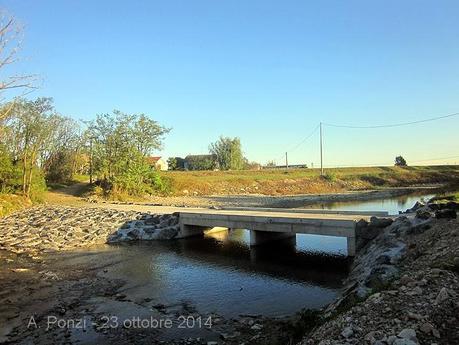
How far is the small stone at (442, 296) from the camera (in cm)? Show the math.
Edges: (445, 287), (436, 304)
Physical size ≈ 34.3 cm
Size in pixels = √((445 - 436)² + (304 - 287)²) = 19 px
Focal length ≈ 400 px
Depth = focal length · physical size / size in pixels = 400 · 34.3 / 19 = 722.1 cm
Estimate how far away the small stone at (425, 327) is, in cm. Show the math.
Edges: (419, 328), (432, 328)
Physical size ≈ 20.9 cm
Size in pixels = 432 - 419 = 13 px
Depth = focal length · physical size / size in pixels = 400 · 20.9 / 13 = 643.1 cm
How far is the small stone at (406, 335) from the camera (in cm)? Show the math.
Edges: (398, 334), (418, 341)
Physical size ≈ 33.3 cm
Size in pixels = √((418 - 398)² + (341 - 334)²) = 21 px
Depth = focal length · physical size / size in pixels = 400 · 33.3 / 21 = 634.3 cm
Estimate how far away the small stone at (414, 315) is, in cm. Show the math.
Edges: (407, 314), (422, 317)
Physical size ≈ 26.8 cm
Size in pixels = √((422 - 407)² + (317 - 314)²) = 15 px
Depth = focal length · physical size / size in pixels = 400 · 26.8 / 15 = 714.7 cm
